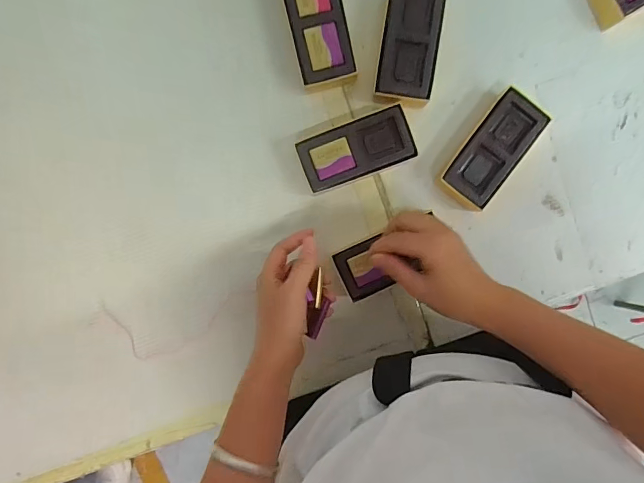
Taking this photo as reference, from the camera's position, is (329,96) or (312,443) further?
(329,96)

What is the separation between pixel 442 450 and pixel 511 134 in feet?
1.022

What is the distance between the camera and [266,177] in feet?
1.470

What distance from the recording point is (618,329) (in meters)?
1.159

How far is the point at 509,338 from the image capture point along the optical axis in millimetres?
327

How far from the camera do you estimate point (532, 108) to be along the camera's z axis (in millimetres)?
414

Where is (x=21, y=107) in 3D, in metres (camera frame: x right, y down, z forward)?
(-0.302, -0.134, 0.436)

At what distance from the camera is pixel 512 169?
416 mm

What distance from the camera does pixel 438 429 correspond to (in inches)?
10.27

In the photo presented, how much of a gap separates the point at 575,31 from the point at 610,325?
3.407ft

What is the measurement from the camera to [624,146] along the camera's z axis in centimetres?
44.2

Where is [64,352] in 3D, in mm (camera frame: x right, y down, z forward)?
(-292, 127, 474)

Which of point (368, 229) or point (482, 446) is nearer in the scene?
point (482, 446)

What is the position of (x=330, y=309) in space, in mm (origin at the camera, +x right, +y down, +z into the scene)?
(9, 64, 382)

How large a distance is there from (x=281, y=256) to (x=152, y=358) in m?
0.208

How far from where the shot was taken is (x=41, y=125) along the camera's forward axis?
441mm

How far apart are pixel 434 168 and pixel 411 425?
274 millimetres

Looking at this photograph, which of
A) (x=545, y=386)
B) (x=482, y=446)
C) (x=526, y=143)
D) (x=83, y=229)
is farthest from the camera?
(x=83, y=229)

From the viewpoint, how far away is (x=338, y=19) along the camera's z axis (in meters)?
0.409

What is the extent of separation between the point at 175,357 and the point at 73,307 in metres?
0.126

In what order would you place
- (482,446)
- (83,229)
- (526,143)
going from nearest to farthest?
1. (482,446)
2. (526,143)
3. (83,229)

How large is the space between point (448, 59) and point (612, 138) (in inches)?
7.74

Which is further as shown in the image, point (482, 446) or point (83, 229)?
point (83, 229)
